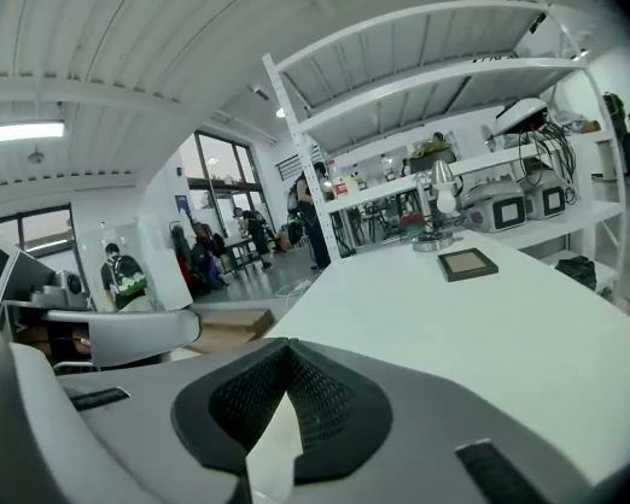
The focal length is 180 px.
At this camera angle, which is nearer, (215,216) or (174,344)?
(174,344)

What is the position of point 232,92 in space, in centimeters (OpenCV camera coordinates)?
(-83.1, -172.5, 143.2)

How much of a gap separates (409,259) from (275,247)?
4977 millimetres

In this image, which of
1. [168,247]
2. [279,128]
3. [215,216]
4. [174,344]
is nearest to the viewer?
[174,344]

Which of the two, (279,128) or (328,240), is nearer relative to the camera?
(328,240)

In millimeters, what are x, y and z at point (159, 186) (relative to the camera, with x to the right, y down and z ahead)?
(-3024, -1309, 2704)

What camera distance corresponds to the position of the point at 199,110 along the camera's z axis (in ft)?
4.966

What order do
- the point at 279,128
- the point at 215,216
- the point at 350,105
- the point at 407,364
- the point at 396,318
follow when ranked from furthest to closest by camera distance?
the point at 279,128, the point at 215,216, the point at 350,105, the point at 396,318, the point at 407,364

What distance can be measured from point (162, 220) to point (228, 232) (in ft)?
6.060

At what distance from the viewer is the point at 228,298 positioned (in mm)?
2361

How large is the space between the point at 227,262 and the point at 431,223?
411.3cm

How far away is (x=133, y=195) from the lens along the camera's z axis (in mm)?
2218

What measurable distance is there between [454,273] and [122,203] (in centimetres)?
401.8

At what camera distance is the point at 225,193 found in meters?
4.549

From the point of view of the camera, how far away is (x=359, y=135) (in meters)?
1.103

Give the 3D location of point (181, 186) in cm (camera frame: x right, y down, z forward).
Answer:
(-283.5, -142.7, 315.4)

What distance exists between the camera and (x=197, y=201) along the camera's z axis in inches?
147.05

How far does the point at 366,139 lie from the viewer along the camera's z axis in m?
1.183

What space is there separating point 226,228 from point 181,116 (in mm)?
3195

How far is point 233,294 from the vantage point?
97.18 inches

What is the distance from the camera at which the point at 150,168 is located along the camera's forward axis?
2.102 metres

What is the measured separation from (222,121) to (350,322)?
20.205 feet

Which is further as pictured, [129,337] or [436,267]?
[436,267]
